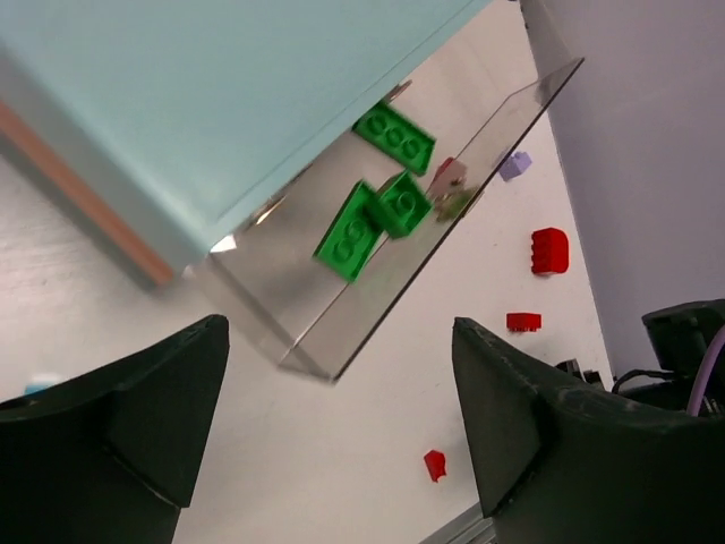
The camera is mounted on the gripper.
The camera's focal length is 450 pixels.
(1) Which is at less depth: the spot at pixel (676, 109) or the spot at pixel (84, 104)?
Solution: the spot at pixel (84, 104)
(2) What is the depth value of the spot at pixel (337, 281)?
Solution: 0.475 m
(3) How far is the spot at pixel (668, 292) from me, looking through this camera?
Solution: 0.670 m
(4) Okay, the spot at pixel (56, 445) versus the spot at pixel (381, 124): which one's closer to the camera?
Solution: the spot at pixel (56, 445)
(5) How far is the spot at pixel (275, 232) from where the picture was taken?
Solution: 0.446 m
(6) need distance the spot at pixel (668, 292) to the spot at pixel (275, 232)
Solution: 0.605 m
